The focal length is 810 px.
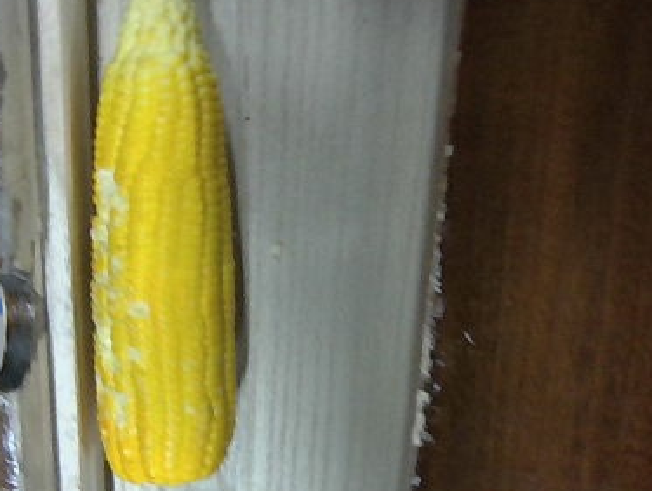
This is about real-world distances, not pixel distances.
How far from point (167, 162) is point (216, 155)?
1.4cm

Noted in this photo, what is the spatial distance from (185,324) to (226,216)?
0.03 meters

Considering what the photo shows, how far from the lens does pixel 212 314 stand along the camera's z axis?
206 millimetres

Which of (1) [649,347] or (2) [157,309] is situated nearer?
(2) [157,309]

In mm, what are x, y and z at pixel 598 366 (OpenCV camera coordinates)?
(78, 35, 231)

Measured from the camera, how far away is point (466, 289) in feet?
0.73

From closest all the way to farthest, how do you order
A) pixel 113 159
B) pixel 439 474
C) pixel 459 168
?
pixel 113 159
pixel 459 168
pixel 439 474

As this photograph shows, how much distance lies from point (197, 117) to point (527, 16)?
8.6 centimetres

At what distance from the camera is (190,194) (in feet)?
0.64

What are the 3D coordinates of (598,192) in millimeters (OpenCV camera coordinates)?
(73, -14, 218)

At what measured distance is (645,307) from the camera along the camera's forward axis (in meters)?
0.23

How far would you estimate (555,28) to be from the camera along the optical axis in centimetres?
20.6

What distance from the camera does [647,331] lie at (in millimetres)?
229

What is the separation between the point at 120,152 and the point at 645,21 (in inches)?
5.33

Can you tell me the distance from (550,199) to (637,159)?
0.03 m

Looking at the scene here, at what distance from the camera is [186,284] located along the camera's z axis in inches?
7.86

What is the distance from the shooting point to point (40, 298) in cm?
19.7

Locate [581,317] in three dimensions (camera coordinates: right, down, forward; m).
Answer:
(0.071, 0.020, 0.226)

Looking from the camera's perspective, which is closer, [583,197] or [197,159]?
[197,159]

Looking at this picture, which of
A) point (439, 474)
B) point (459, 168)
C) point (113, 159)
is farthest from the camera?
point (439, 474)

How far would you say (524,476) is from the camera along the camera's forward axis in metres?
0.24
